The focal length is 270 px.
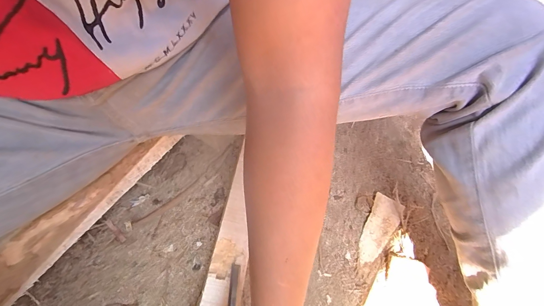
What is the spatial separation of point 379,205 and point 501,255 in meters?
0.21

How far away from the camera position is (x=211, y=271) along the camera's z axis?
360 mm

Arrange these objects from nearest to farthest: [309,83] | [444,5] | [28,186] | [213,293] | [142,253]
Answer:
[309,83]
[444,5]
[28,186]
[213,293]
[142,253]

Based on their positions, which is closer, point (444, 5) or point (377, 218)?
point (444, 5)

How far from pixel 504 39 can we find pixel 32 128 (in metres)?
0.43

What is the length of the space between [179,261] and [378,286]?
0.30m

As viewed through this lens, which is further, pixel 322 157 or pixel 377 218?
pixel 377 218

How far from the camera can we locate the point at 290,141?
0.17 metres

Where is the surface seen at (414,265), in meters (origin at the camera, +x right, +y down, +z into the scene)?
(0.210, 0.166, 0.405)

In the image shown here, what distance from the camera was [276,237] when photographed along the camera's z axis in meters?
0.19

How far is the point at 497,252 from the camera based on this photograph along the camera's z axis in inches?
10.20

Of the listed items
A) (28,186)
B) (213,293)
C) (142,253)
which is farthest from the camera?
(142,253)

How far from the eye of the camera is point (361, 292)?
0.39 m

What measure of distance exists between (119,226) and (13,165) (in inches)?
9.29

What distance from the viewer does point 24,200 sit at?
0.904 ft

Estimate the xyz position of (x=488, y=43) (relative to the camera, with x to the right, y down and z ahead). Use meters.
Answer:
(0.185, -0.094, 0.235)

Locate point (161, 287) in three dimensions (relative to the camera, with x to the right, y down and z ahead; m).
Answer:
(-0.162, 0.197, 0.401)

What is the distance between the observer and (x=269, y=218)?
0.615 feet

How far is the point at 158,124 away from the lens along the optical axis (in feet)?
1.00

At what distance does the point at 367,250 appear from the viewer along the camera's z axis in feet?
1.39

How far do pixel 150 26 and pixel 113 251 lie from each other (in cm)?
36.8

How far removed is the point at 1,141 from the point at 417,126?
64.4cm

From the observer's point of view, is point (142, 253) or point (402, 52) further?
point (142, 253)
